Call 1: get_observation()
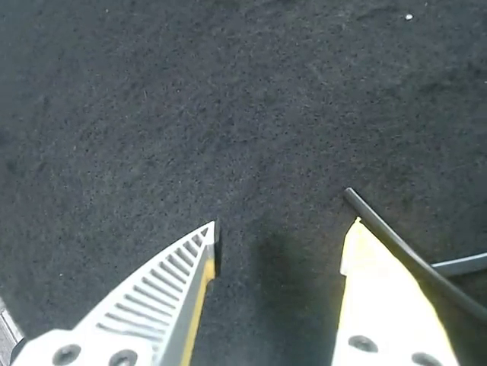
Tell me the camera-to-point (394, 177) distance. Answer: approximately 12.7 centimetres
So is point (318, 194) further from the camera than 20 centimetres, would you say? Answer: no
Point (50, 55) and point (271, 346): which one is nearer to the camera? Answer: point (271, 346)
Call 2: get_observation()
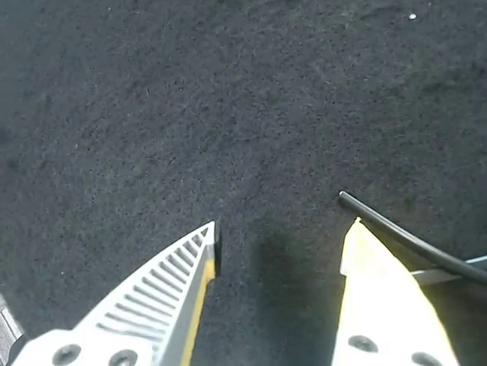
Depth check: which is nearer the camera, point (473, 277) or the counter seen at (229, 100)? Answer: point (473, 277)
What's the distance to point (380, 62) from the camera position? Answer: approximately 13.2 centimetres
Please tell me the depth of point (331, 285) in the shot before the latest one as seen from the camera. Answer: approximately 12.9 centimetres
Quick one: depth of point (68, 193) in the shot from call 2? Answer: approximately 16.2 centimetres
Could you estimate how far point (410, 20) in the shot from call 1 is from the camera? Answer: approximately 13.1 centimetres
